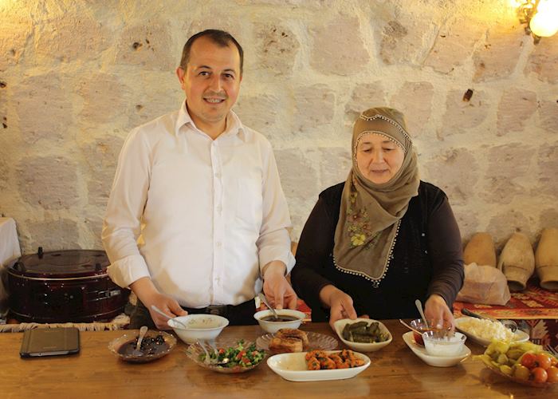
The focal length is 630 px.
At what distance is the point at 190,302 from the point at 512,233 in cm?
263

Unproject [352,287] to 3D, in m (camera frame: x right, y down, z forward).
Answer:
(0.27, 0.33, 2.34)

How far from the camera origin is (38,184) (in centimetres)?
364

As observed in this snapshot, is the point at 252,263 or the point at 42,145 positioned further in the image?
the point at 42,145

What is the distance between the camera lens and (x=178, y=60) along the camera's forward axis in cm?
362

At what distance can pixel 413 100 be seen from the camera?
12.6 feet

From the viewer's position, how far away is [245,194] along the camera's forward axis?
221cm

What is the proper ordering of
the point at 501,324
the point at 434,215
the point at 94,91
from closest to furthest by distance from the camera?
1. the point at 501,324
2. the point at 434,215
3. the point at 94,91

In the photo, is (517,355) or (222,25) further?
(222,25)

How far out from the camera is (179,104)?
366 cm

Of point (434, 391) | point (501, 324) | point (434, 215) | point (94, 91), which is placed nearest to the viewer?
point (434, 391)

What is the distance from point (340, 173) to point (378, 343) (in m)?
2.14

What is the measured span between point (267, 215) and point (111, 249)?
1.88 ft

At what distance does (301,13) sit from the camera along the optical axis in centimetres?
368

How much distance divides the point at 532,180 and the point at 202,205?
2683 millimetres

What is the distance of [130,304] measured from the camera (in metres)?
3.42

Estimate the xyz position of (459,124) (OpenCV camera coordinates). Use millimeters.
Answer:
(1120, -467, 3918)

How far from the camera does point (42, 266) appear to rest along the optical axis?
128 inches

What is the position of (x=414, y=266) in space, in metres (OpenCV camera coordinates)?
(0.49, 0.25, 2.31)

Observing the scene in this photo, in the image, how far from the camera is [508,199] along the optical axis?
4.04m

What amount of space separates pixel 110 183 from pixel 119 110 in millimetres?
423

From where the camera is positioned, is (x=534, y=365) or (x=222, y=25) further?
(x=222, y=25)

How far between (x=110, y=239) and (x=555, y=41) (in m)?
3.10
